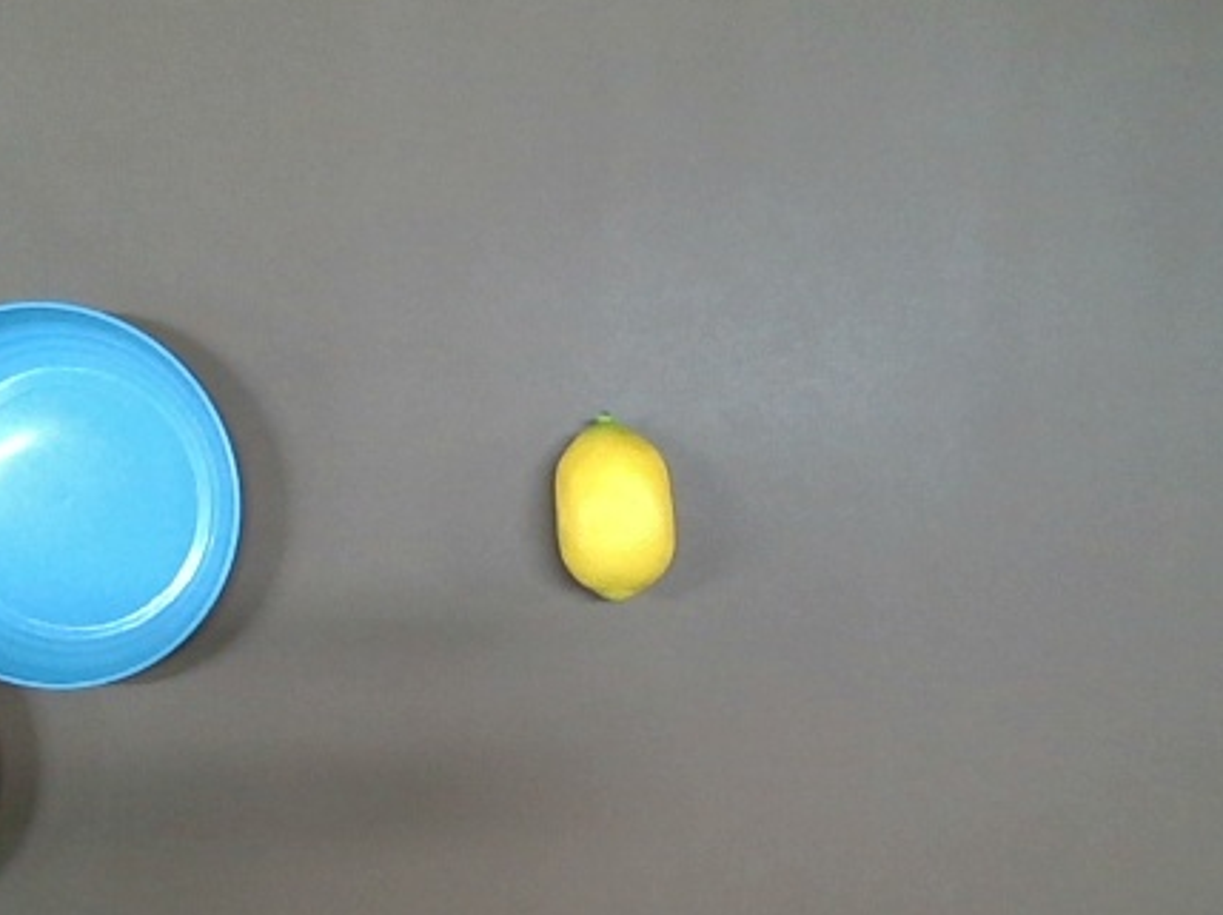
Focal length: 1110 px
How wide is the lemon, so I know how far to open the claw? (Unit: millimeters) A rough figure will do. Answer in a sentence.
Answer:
I'd estimate 55 millimetres.
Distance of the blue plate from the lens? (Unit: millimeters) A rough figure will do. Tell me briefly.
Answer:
Around 577 millimetres.
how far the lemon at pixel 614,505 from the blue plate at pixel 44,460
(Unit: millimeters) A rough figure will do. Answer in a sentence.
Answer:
It's about 303 millimetres.
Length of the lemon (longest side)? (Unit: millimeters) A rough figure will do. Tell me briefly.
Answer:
93 millimetres.
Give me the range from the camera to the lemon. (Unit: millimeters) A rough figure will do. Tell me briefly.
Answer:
Approximately 526 millimetres.
